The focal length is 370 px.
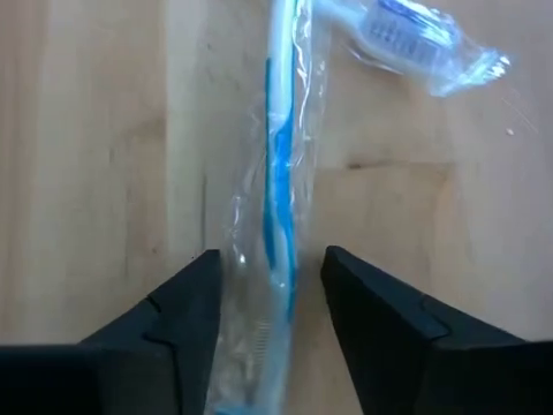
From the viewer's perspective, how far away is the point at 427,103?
10.5 cm

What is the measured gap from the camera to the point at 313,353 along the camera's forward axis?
0.089m

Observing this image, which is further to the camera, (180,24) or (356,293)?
(180,24)

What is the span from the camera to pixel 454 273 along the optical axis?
0.098 m

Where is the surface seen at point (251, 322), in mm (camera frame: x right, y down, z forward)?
(-6, 27, 89)

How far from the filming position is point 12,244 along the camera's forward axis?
0.303 ft

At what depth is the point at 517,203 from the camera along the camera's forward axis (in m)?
0.102

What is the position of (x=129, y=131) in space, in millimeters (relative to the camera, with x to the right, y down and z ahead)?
(-39, -20, 97)

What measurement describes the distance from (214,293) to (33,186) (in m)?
0.056

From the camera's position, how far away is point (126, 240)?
0.301 feet

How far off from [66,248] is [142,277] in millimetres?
21

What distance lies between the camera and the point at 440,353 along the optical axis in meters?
0.058

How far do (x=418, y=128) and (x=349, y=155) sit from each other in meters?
0.022

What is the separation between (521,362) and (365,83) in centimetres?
7.6

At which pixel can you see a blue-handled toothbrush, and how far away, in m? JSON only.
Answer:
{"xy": [279, 197], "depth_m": 0.086}

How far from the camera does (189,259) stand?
92 millimetres
